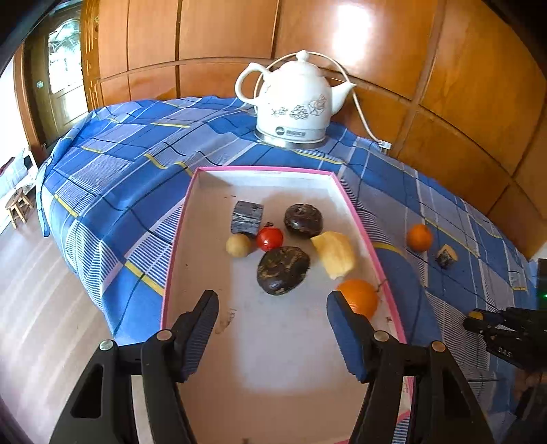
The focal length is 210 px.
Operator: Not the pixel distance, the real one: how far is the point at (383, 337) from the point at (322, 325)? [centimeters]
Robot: Around 10.5 cm
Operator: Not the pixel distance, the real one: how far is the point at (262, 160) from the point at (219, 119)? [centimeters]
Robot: Around 18.6 cm
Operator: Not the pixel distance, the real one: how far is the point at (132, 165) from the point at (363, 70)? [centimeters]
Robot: Around 53.7 cm
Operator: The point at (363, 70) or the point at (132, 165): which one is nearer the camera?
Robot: The point at (132, 165)
